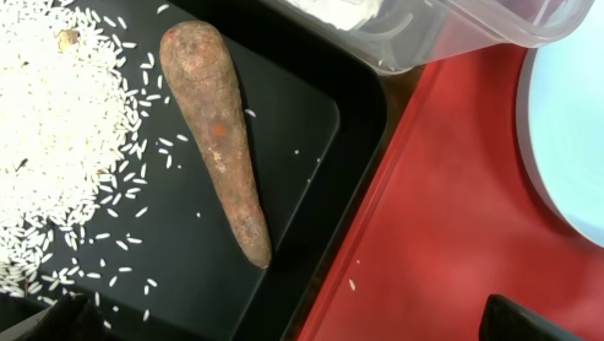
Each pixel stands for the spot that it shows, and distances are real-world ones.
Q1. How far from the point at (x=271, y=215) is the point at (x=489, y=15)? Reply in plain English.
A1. I'd say 13.9cm.

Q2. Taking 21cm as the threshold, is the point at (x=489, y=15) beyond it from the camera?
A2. nope

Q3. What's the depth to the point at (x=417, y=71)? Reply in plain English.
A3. 23.5cm from the camera.

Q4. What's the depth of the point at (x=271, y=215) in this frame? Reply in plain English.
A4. It's about 21.7cm away.

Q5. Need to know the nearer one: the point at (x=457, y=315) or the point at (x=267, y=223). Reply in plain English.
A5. The point at (x=267, y=223), it seems.

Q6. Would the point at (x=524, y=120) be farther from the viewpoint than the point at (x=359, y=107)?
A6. yep

